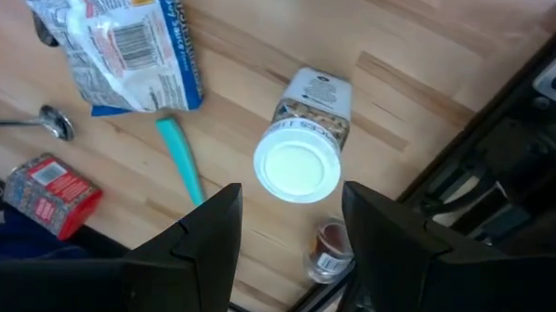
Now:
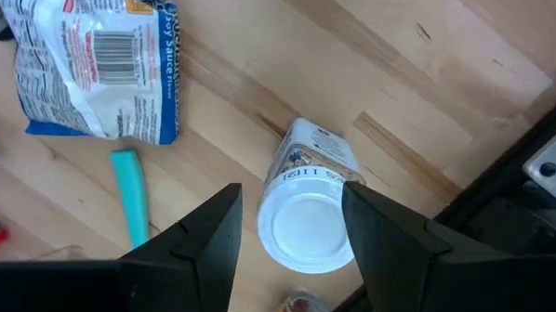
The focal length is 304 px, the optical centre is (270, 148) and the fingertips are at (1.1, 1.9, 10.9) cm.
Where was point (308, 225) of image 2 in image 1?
[293, 165]
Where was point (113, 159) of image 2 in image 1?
[159, 126]
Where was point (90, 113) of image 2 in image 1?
[129, 95]
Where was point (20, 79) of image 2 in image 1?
[75, 76]
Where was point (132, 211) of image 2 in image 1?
[183, 166]
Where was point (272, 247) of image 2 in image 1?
[269, 185]
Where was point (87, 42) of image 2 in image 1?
[110, 39]
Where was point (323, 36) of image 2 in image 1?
out of view
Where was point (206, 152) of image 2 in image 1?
[231, 110]
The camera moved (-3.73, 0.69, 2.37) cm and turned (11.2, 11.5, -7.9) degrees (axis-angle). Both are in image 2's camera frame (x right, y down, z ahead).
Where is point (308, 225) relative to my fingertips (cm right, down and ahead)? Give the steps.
Match in image 1: (293, 165)
Lens distortion: small
Corrected for the turn = (293, 165) rotated by (-11.2, -11.5, 7.9) degrees = (225, 225)
Parallax in x = 225 - 308 = -83 px
Pixels from centre = 225 - 270 = -45 px
Depth = (focal length * move right - pixels from centre * move ahead) / parallax = (304 * (-3.73) - (-45) * 2.37) / (-83) = (-1133.92 - (-106.65)) / (-83) = -1027.27 / (-83) = 12.4 cm
Right of the camera = (x - centre x) * depth / focal length = (308 - 270) * 12.4 / 304 = 1.6 cm
Down from the camera = (y - centre y) * depth / focal length = (225 - 148) * 12.4 / 304 = 3.1 cm
Offset = (right, down, depth) - fingertips = (1.6, 3.1, 12.4) - (1.1, 1.9, 10.9) = (0.5, 1.2, 1.5) cm
Between the fingers? maybe
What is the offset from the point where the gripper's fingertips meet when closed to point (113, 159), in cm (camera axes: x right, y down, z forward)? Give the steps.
Match in image 1: (159, 126)
Lens distortion: small
Corrected for the turn = (159, 126) rotated by (-11.2, -11.5, 7.9) degrees = (84, 165)
Parallax in x = 84 - 113 = -29 px
Pixels from centre = 84 - 270 = -186 px
Depth = (focal length * move right - pixels from centre * move ahead) / parallax = (304 * (-3.73) - (-186) * 2.37) / (-29) = (-1133.92 - (-440.82)) / (-29) = -693.1 / (-29) = 23.9 cm
Right of the camera = (x - centre x) * depth / focal length = (113 - 270) * 23.9 / 304 = -12.3 cm
Down from the camera = (y - centre y) * depth / focal length = (159 - 148) * 23.9 / 304 = 0.9 cm
Offset = (right, down, depth) - fingertips = (-12.3, 0.9, 23.9) - (1.1, 1.9, 10.9) = (-13.4, -1.0, 13.0) cm
Between the fingers? no
